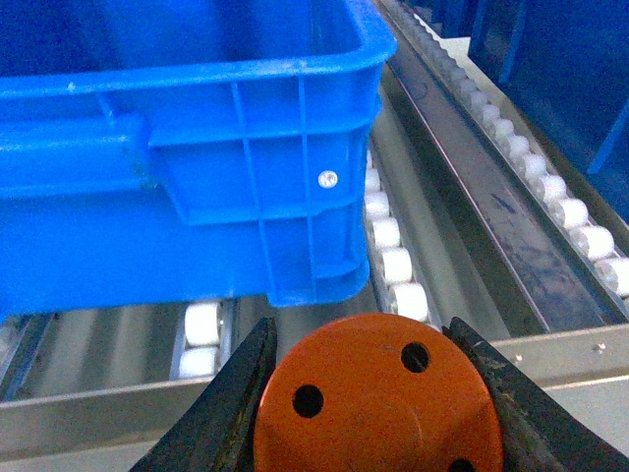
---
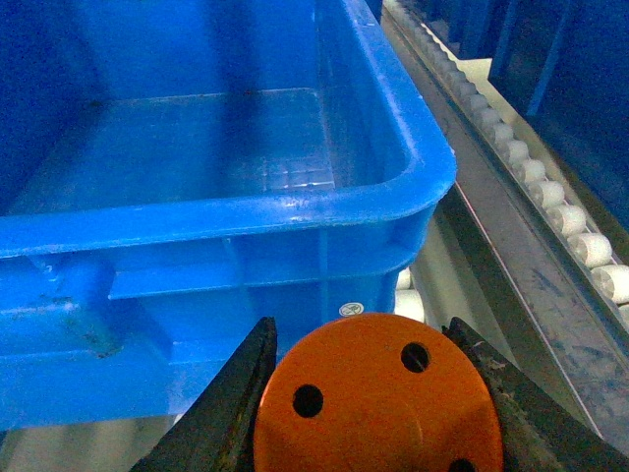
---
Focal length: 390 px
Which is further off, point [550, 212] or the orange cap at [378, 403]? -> point [550, 212]
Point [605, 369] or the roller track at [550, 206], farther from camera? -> roller track at [550, 206]
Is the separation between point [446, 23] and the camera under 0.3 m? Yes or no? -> no
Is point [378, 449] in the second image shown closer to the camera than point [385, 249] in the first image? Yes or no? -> yes
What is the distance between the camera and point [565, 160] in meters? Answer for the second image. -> 0.41
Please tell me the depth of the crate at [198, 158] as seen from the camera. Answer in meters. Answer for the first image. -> 0.18
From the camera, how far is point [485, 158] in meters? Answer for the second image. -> 0.39
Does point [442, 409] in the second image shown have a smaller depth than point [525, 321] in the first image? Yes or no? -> yes
